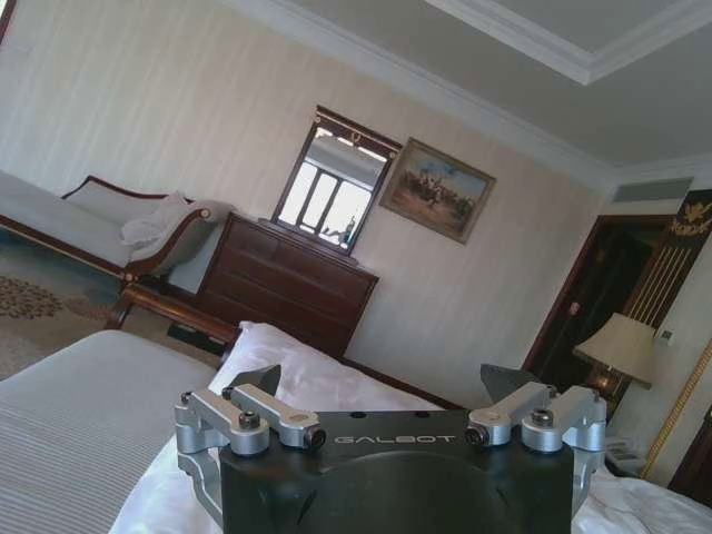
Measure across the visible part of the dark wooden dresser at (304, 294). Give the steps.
Physical size ≈ 112.8 cm
Endpoints: (213, 257), (360, 318)
Size in the image = √((360 - 213)² + (318 - 257)²) = 159 px
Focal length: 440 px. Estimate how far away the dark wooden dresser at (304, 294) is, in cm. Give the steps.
Depth = focal length · physical size / size in the image = 440 · 112.8 / 159 = 312.2 cm
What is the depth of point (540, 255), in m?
3.716
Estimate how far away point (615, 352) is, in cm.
241.1
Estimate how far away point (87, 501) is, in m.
0.834
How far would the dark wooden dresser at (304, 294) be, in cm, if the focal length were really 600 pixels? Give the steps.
Depth = focal length · physical size / size in the image = 600 · 112.8 / 159 = 425.7 cm
